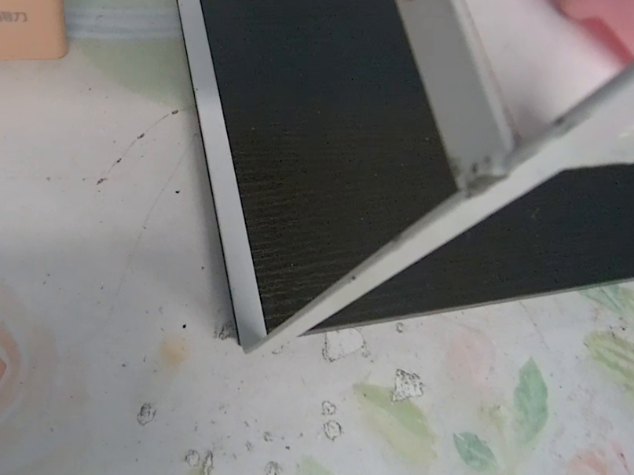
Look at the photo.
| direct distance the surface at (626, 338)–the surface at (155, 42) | 0.285 metres |
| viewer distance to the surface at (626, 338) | 0.313 metres |
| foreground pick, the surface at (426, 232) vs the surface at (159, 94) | the surface at (426, 232) |
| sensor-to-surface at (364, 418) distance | 0.245 metres |
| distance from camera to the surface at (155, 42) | 0.263 metres |
